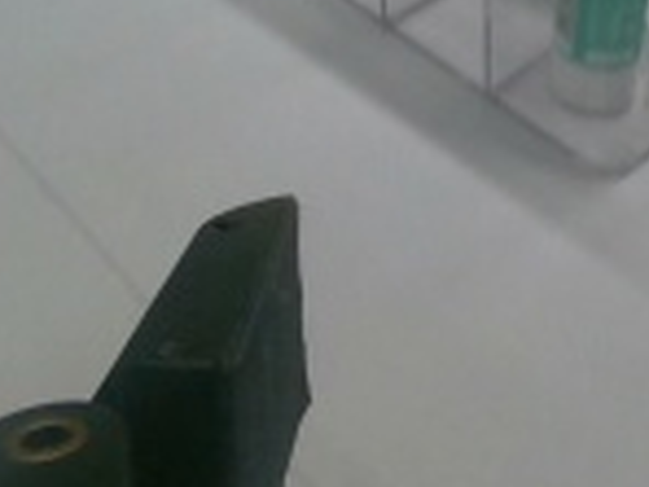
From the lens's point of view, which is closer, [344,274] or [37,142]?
[344,274]

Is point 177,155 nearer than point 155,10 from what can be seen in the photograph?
Yes

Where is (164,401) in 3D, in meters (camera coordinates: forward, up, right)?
(0.074, -0.012, -0.012)

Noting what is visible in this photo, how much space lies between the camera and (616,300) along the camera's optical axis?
8.15 inches

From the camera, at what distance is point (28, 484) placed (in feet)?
0.214

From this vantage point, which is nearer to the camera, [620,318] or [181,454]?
[181,454]

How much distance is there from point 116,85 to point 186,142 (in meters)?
0.033

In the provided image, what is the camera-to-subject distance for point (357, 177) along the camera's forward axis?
24.0cm

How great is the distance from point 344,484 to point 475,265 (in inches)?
2.34

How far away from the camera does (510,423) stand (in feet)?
0.631

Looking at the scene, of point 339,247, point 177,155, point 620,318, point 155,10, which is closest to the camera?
point 620,318

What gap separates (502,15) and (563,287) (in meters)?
0.067

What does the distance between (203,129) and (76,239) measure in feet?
0.146

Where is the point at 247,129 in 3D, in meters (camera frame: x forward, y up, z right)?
(0.255, 0.030, -0.019)

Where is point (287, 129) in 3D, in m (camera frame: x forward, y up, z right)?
(0.253, 0.030, -0.009)

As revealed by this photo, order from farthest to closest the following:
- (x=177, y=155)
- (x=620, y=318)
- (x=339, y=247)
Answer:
(x=177, y=155)
(x=339, y=247)
(x=620, y=318)

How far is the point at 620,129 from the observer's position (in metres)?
0.230

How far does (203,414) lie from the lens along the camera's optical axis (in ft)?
0.243

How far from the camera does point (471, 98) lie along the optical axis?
0.252 m

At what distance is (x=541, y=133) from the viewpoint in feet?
0.784

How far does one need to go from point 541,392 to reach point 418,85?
0.098m

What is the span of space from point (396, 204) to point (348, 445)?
0.212 feet

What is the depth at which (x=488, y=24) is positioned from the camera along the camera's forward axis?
0.760ft
